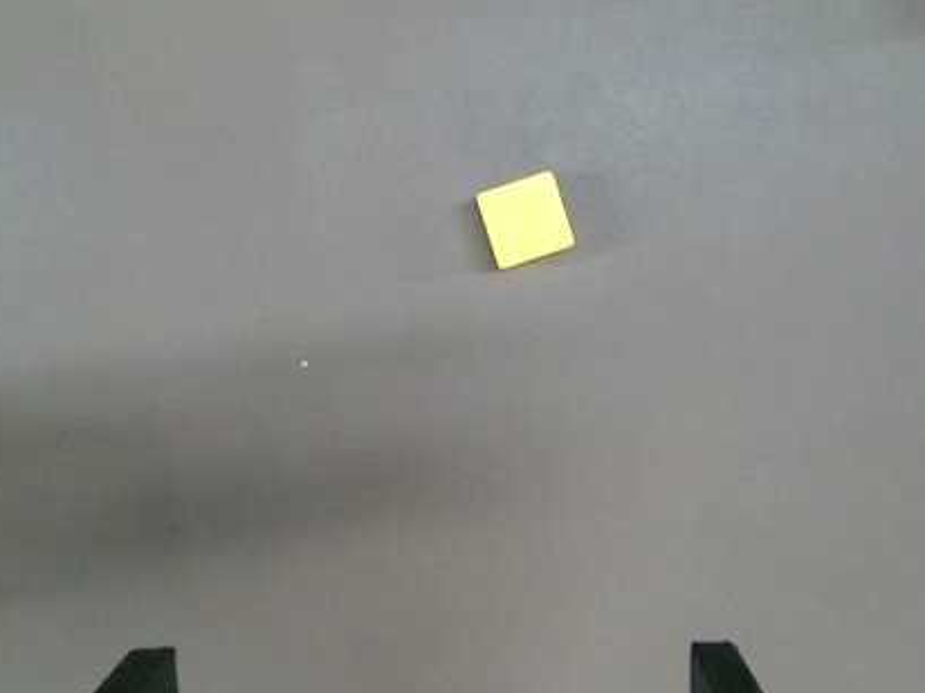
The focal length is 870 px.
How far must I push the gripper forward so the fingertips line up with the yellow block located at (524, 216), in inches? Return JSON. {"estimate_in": 15.0}
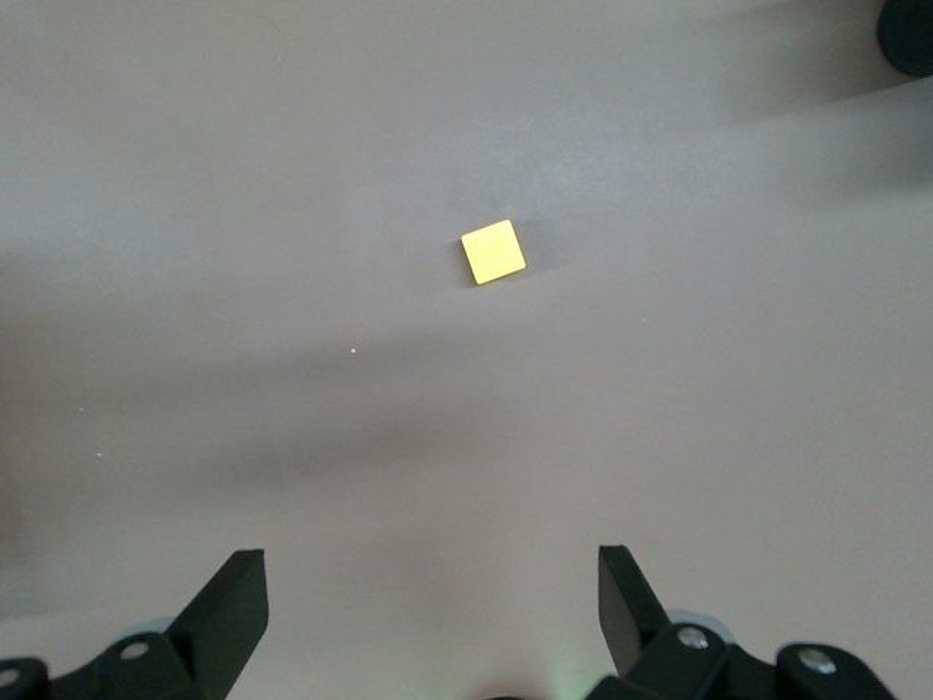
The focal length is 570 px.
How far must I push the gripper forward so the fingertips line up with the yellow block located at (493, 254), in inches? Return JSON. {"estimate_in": 15.1}
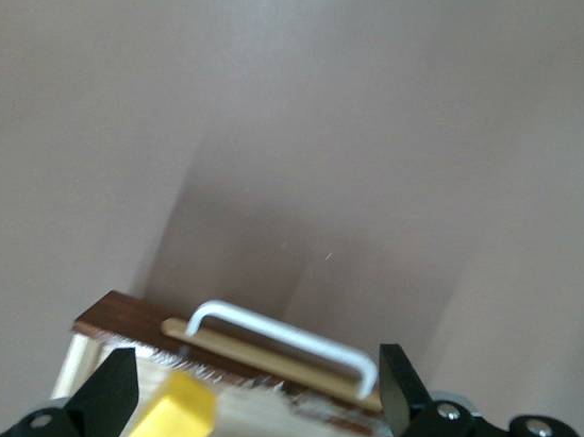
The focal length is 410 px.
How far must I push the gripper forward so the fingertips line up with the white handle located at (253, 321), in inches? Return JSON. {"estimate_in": 6.8}
